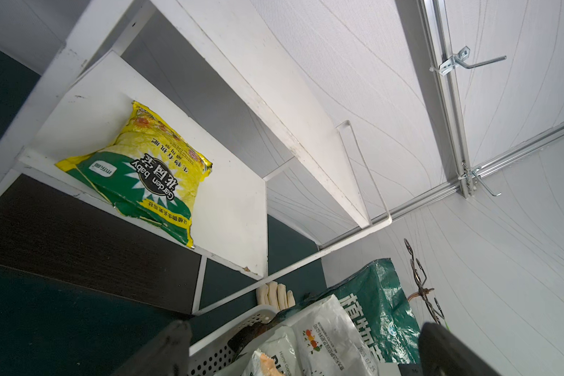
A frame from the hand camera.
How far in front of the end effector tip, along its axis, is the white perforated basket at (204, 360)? About 18.0 cm.
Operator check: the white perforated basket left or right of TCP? left
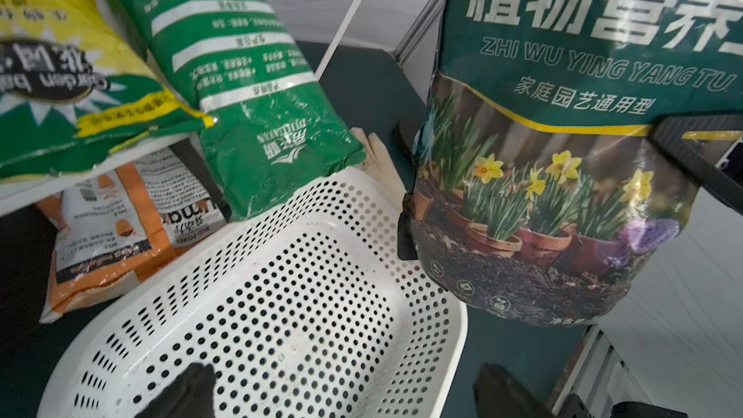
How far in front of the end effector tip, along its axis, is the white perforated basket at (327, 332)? About 20.3 cm.
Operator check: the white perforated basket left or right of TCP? left
